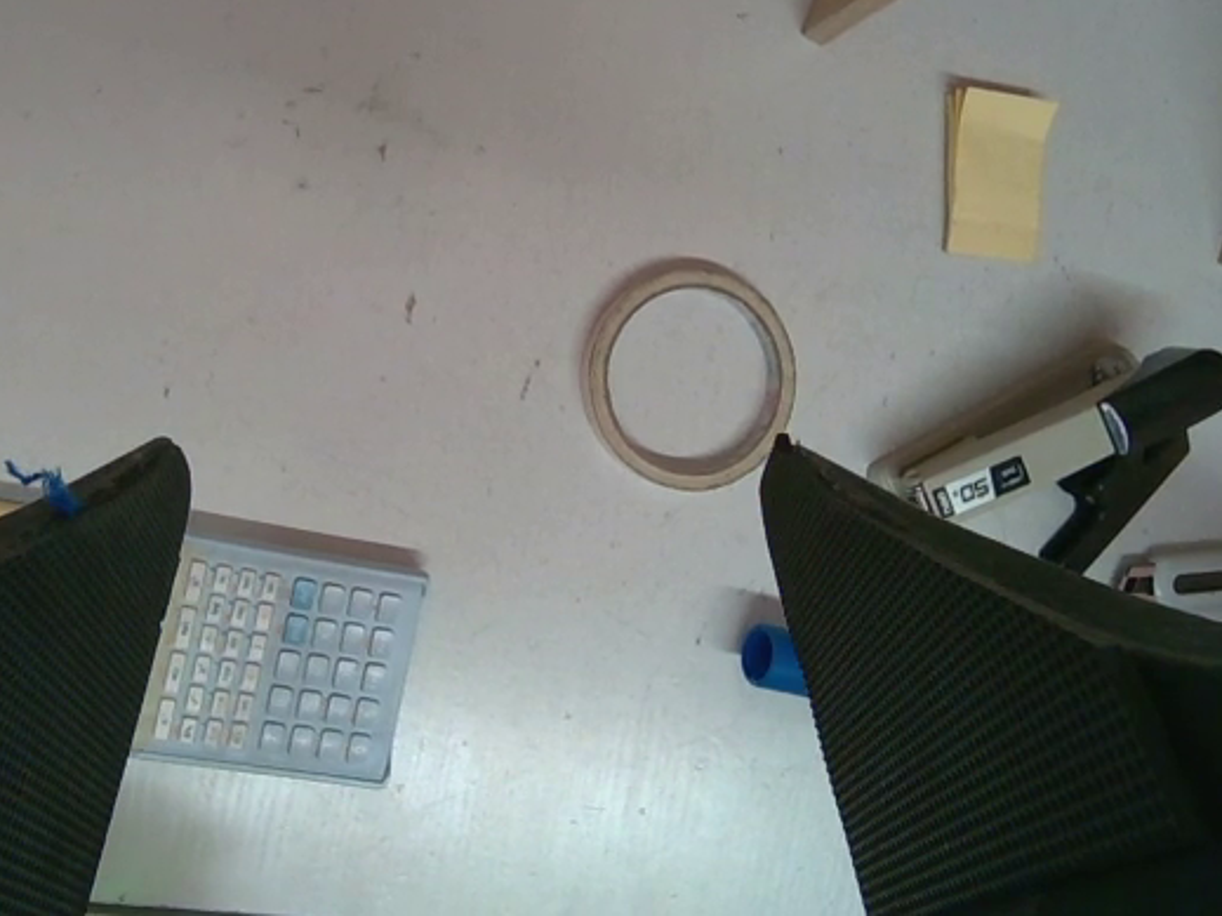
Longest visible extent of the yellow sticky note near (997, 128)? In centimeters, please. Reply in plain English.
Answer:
I'd say 7.5cm.
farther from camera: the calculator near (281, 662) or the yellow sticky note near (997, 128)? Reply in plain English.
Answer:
The yellow sticky note is further.
